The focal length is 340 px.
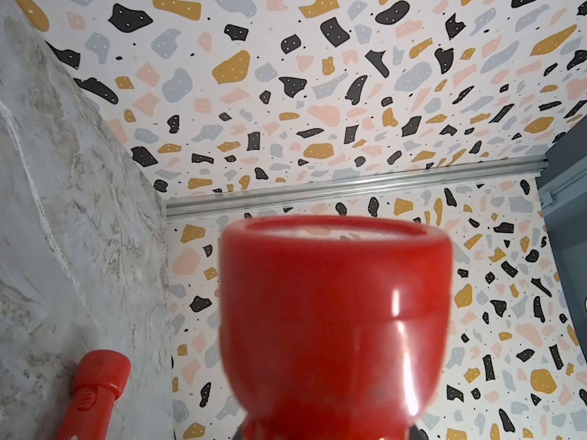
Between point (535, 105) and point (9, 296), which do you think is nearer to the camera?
point (9, 296)

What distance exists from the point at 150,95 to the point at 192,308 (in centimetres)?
39.5

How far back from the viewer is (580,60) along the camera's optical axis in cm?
57.9

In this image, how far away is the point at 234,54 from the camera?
1.558 feet

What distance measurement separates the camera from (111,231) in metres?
0.468

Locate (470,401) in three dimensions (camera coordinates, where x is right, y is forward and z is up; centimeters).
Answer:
(39.1, 69.2, -37.4)

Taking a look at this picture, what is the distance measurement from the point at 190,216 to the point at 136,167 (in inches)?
7.97

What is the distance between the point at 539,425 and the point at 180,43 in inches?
37.76

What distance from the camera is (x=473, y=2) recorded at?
45.4 centimetres

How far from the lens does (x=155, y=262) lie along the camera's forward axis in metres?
0.615

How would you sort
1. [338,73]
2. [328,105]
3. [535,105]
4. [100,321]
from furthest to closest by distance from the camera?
[535,105]
[328,105]
[338,73]
[100,321]

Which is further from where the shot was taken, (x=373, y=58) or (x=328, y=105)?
(x=328, y=105)

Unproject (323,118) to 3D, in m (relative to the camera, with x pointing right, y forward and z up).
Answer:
(0.056, 0.610, 0.165)

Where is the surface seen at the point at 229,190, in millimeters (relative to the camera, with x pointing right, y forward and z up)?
(-138, 775, 57)

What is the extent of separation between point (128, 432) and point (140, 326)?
13.2cm

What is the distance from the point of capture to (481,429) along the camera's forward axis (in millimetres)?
674

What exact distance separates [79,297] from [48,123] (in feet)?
0.546

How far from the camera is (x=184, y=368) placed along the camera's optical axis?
2.225ft

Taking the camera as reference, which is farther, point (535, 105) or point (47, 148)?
point (535, 105)

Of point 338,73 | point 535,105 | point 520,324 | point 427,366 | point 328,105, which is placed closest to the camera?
point 427,366

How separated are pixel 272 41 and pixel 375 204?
464 millimetres

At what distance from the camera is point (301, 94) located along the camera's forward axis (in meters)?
0.555

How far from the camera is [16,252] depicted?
0.293 meters
